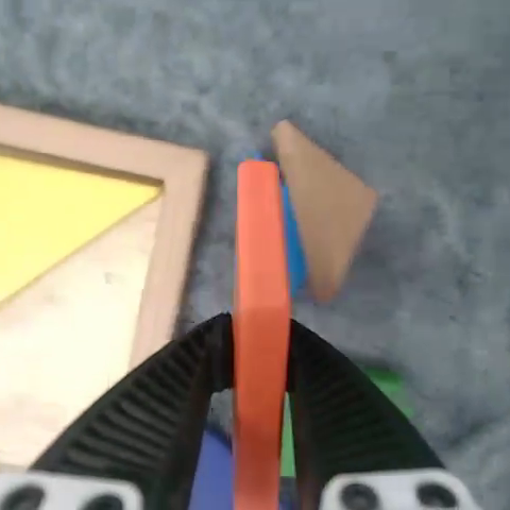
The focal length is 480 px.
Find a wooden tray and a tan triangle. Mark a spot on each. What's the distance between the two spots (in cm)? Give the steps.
Wooden tray: pixel (179, 227), depth: about 13.3 cm
Tan triangle: pixel (332, 207), depth: about 13.2 cm
Difference in the image plane: about 4.3 cm
Depth difference = 13.3 - 13.2 = 0.1 cm
Total distance = sqrt(difference in the image plane^2 + depth difference^2) = sqrt(4.3^2 + 0.1^2) = 4.3 cm
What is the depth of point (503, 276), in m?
0.144
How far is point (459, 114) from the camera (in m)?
0.136
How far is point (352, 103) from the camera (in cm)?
13.7
